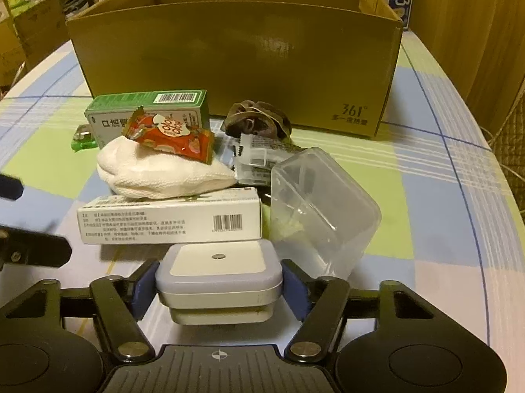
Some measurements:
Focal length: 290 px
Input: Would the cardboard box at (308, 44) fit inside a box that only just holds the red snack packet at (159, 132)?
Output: No
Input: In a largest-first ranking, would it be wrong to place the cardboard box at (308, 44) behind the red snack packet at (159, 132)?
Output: Yes
